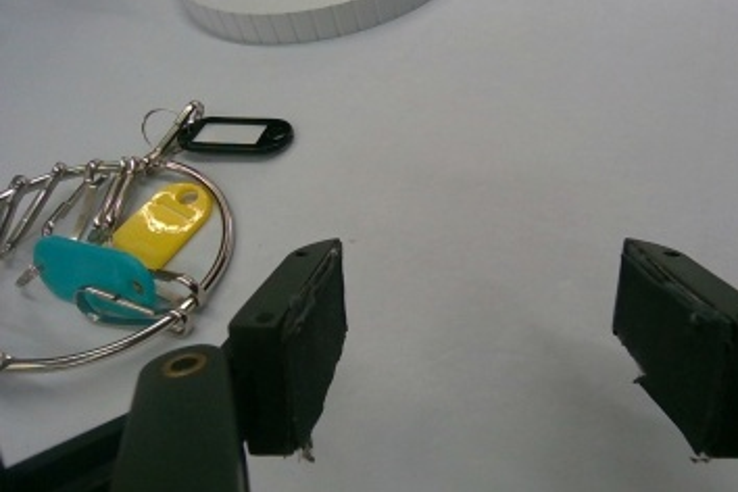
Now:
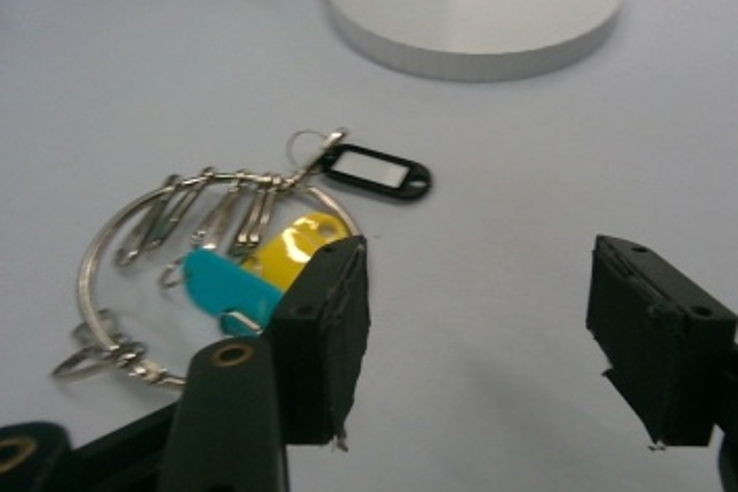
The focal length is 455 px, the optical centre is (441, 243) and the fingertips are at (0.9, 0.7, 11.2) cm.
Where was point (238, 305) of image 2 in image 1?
[95, 281]
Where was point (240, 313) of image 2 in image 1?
[97, 288]
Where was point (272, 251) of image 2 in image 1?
[130, 226]
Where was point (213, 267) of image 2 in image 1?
[66, 251]
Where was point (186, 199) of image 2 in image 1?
[37, 198]
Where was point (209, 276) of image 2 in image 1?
[62, 259]
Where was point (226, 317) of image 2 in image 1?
[83, 294]
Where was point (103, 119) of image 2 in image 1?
out of view
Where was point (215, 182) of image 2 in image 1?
[67, 177]
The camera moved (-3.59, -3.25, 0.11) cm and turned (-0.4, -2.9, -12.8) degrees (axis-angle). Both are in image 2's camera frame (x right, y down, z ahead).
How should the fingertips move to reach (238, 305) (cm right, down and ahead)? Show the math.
Match in image 1: (95, 281)
Lens distortion: small
Corrected for the turn = (95, 281) rotated by (0.4, 2.9, 12.8) degrees = (130, 204)
Disparity in x = 130 − 238 = -108 px
Pixels from centre = 130 − 441 = -311 px
Depth = (focal length × move right − pixels from centre × move ahead) ÷ disparity = (455 × (-3.59) − (-311) × 0.11) ÷ (-108) = (-1633.45 − (-34.21)) ÷ (-108) = -1599.24 ÷ (-108) = 14.8 cm
Right of the camera = (x − centre x) × depth ÷ focal length = (238 − 441) × 14.8 ÷ 455 = -6.6 cm
Down from the camera = (y − centre y) × depth ÷ focal length = (305 − 243) × 14.8 ÷ 455 = 2.0 cm
From the fingertips = (right, down, depth) − fingertips = (-6.6, 2.0, 14.8) − (0.9, 0.7, 11.2) = (-7.5, 1.3, 3.6) cm
Would the fingertips close on that exact spot? no
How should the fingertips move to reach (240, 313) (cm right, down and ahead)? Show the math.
Match in image 1: (97, 288)
Lens distortion: small
Corrected for the turn = (97, 288) rotated by (0.4, 2.9, 12.8) degrees = (131, 211)
Disparity in x = 131 − 240 = -109 px
Pixels from centre = 131 − 441 = -310 px
Depth = (focal length × move right − pixels from centre × move ahead) ÷ disparity = (455 × (-3.59) − (-310) × 0.11) ÷ (-109) = (-1633.45 − (-34.1)) ÷ (-109) = -1599.35 ÷ (-109) = 14.7 cm
Right of the camera = (x − centre x) × depth ÷ focal length = (240 − 441) × 14.7 ÷ 455 = -6.5 cm
Down from the camera = (y − centre y) × depth ÷ focal length = (313 − 243) × 14.7 ÷ 455 = 2.3 cm
From the fingertips = (right, down, depth) − fingertips = (-6.5, 2.3, 14.7) − (0.9, 0.7, 11.2) = (-7.4, 1.6, 3.5) cm
Would the fingertips close on that exact spot? no
